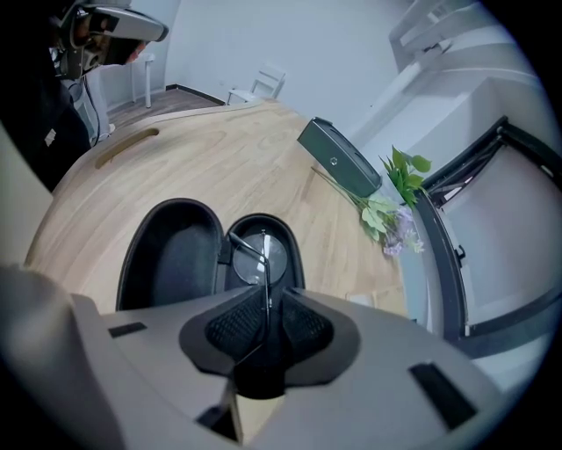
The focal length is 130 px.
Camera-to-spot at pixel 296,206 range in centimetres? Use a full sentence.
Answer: The camera sees the spot at pixel 296,206 at a depth of 21.3 cm.
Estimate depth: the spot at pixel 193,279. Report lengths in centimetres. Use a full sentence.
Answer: From the viewpoint of this photo, the spot at pixel 193,279 is 10.5 cm away.
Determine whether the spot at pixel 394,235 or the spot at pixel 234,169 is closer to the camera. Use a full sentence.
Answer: Of the spot at pixel 234,169 and the spot at pixel 394,235, the one nearer the lens is the spot at pixel 234,169.
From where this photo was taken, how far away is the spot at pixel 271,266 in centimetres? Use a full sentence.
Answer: From the viewpoint of this photo, the spot at pixel 271,266 is 12.7 cm away.
